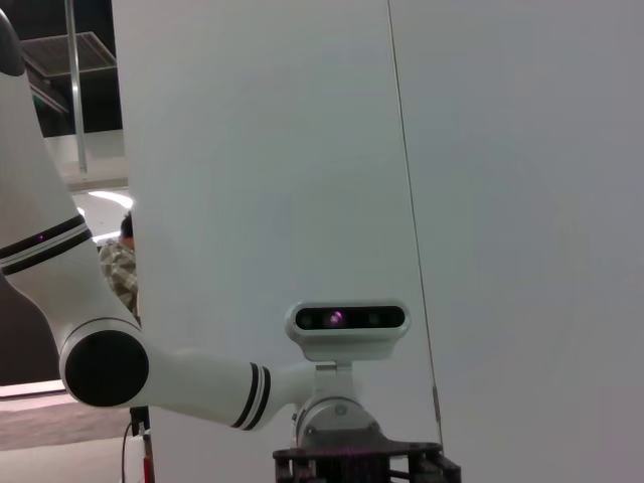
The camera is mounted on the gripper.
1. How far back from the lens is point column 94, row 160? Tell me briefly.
Maybe 4.850 m.
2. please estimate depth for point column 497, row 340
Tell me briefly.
Roughly 0.813 m.
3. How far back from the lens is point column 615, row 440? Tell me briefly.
Looks like 0.793 m.
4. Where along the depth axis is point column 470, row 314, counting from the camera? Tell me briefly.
Point column 470, row 314 sits about 0.818 m away.
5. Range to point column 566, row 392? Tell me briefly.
Somewhere near 0.802 m.
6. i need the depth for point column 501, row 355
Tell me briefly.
It's roughly 0.812 m from the lens.
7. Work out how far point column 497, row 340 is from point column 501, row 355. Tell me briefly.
0.020 m
